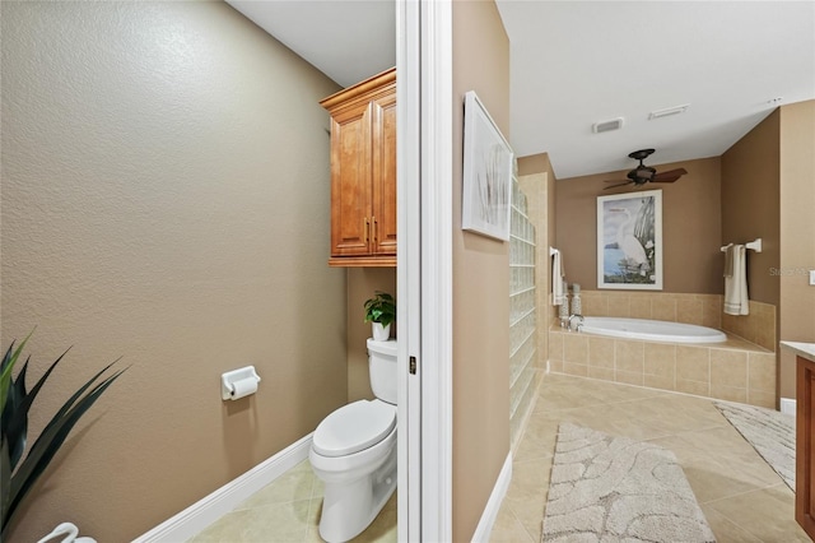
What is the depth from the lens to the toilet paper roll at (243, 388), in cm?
153.1
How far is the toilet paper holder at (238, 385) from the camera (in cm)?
153.6
